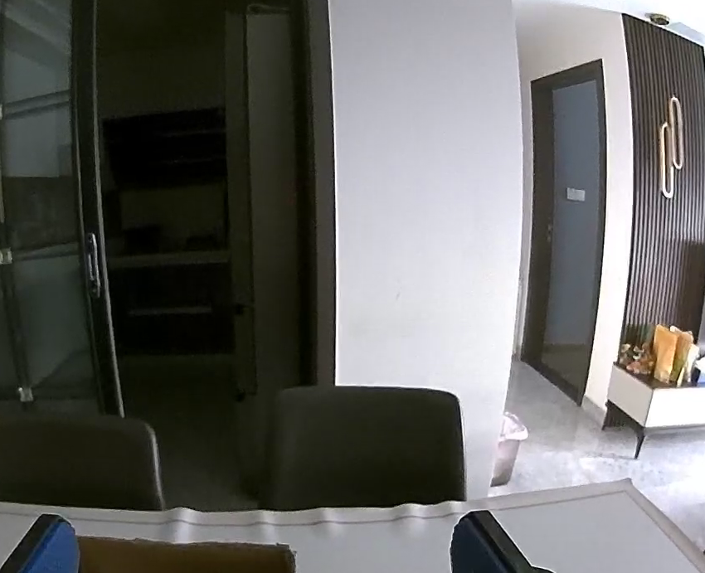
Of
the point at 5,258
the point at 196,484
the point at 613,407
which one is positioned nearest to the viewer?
the point at 5,258

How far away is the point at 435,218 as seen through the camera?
1538 mm

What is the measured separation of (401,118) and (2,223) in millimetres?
1325

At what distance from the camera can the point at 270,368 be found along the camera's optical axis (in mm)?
1763

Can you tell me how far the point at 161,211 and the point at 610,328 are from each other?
9.319ft

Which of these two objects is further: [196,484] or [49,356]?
[196,484]

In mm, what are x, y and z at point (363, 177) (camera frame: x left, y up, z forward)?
(-39, 318, 1479)

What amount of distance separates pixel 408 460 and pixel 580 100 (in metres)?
3.151

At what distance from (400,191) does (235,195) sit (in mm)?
562

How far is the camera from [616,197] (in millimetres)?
2615

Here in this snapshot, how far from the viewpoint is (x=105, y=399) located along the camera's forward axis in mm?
1562

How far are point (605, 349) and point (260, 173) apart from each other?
2.212m

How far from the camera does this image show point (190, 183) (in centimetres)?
312.8

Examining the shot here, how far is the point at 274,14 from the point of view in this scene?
1559mm

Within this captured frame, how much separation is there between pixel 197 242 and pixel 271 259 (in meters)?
1.701

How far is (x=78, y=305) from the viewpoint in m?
1.512

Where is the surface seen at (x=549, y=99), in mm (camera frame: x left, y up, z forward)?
(-1511, 1438, 3495)

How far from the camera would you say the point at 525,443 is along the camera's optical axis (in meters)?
2.479

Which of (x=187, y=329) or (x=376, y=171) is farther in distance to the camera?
(x=187, y=329)

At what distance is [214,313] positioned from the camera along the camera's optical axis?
3322mm

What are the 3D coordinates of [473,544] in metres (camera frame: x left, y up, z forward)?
(-0.029, -0.055, 0.101)

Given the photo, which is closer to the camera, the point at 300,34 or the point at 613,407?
the point at 300,34

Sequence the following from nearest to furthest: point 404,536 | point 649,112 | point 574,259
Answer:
1. point 404,536
2. point 649,112
3. point 574,259
